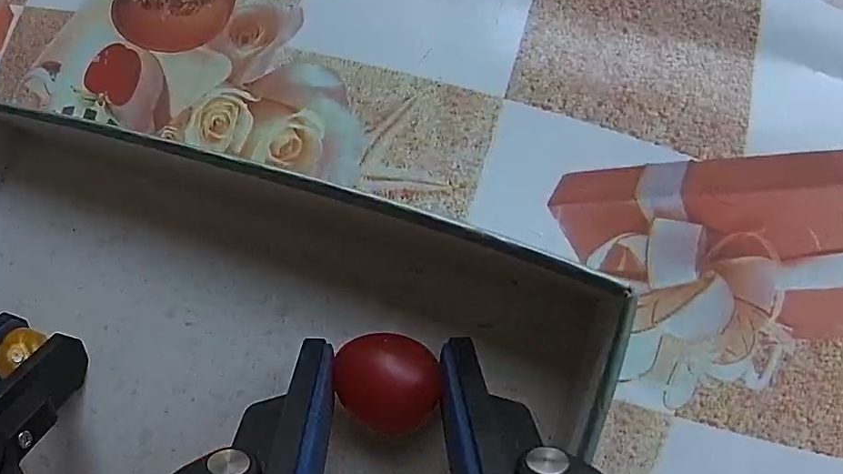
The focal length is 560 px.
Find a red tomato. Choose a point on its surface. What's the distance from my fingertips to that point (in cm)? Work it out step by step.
Where the fingertips would meet: pixel (388, 370), depth ≈ 12.9 cm
Red tomato: pixel (385, 377), depth ≈ 10.9 cm
Ahead = object depth - fingertip depth = 10.9 - 12.9 = -2.0 cm
Right of the fingertips ≈ -0.1 cm
Down from the fingertips ≈ -0.5 cm
Distance = √(ahead² + right² + down²) = √((-2.0)² + (-0.1)² + (-0.5)²) = 2.1 cm
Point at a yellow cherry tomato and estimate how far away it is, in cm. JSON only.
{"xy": [21, 340], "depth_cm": 14.1}
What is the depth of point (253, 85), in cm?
15.5
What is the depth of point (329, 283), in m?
0.138
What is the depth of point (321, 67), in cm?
15.1
